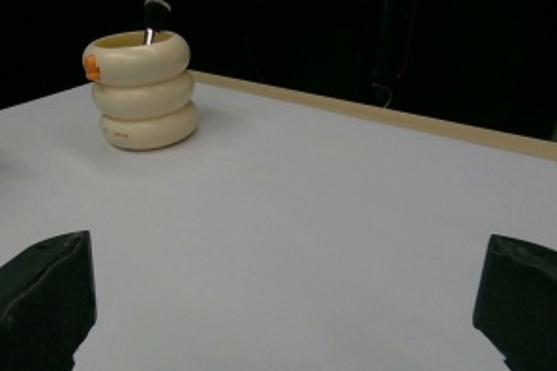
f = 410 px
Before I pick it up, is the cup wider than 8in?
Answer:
no
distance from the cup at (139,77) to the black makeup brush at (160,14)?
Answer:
The cup at (139,77) and the black makeup brush at (160,14) are 3.4in apart.
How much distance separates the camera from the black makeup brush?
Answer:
In camera coordinates, the black makeup brush has a depth of 16.1in.
